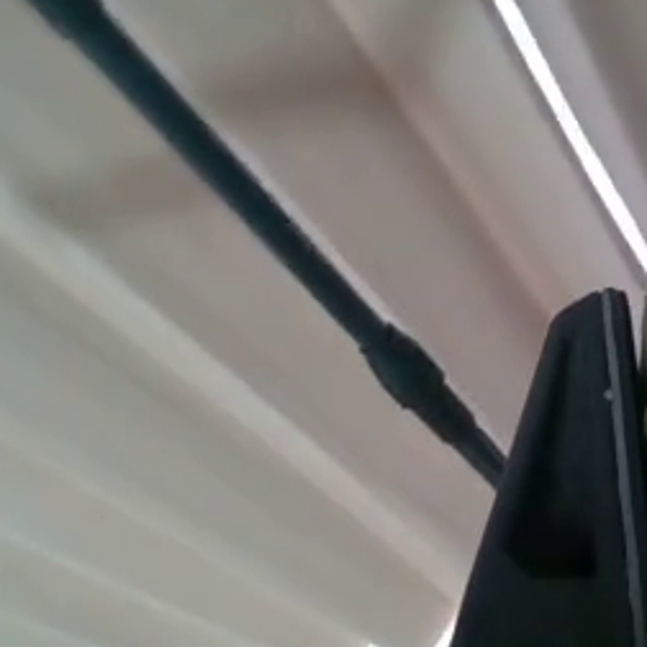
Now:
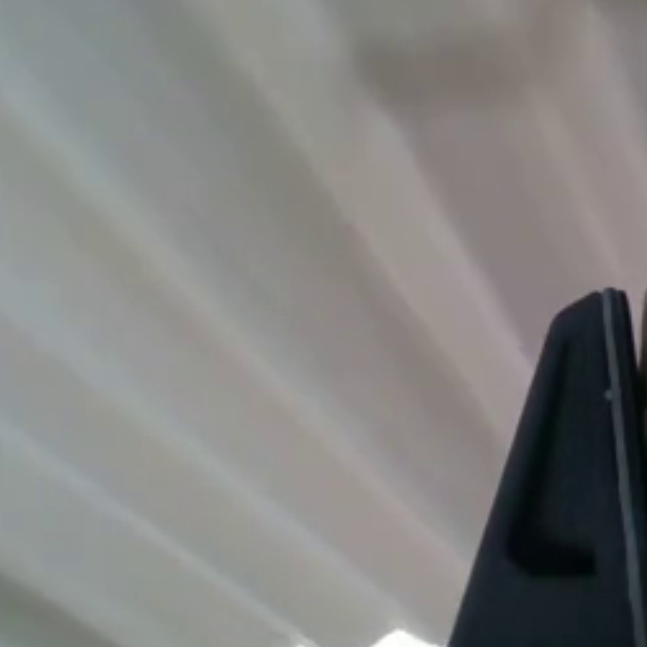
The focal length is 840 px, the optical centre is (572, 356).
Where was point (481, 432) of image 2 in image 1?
[291, 486]
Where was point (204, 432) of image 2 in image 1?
[21, 522]
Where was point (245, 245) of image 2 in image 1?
out of view
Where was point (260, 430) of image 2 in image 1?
[74, 513]
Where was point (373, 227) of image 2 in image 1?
[115, 330]
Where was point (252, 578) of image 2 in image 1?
[120, 639]
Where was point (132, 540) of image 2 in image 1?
out of view
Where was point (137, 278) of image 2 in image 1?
out of view
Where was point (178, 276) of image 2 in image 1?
out of view
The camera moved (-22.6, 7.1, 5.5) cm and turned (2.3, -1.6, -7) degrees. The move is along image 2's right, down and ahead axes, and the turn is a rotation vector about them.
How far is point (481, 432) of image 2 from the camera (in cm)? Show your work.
Same point in image 1: (291, 486)
Lens distortion: small
Without the rotation = (291, 486) rotated by (-2.3, 1.6, 7) degrees = (299, 486)
Shift in x = 299 − 481 = -182 px
Pixels from centre = 299 − 572 = -273 px
Depth = (focal length × move right − pixels from centre × move ahead) / shift = (840 × (-22.6) − (-273) × 5.5) / (-182) = (-18984 − (-1501.5)) / (-182) = -17482.5 / (-182) = 96.1 cm
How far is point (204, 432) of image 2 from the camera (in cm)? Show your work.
Same point in image 1: (21, 522)
Lens distortion: too large to triangulate
Depth by eye ≈ 90.6 cm
